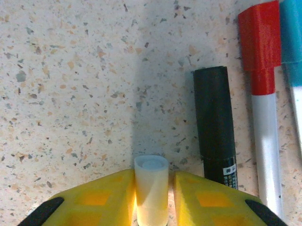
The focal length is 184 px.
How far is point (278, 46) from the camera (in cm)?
7.0
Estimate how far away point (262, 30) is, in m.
0.069
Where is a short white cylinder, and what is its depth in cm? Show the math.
Position in the image: (151, 188)
Opposite edges: (135, 190), (168, 190)
Span in pixels = 168 - 135 = 33 px
Real span: about 1.5 cm
Distance = focal length * real span / span in pixels = 184 * 1.5 / 33 = 8.4 cm
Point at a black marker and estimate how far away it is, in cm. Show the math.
Position in the image: (214, 127)
Opposite edges: (197, 130), (233, 127)
Span in pixels = sqrt((233 - 197)^2 + (130 - 127)^2) = 36 px
Real span: about 1.5 cm
Distance = focal length * real span / span in pixels = 184 * 1.5 / 36 = 7.7 cm
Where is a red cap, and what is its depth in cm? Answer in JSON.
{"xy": [258, 40], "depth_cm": 7.0}
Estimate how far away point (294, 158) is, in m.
0.092
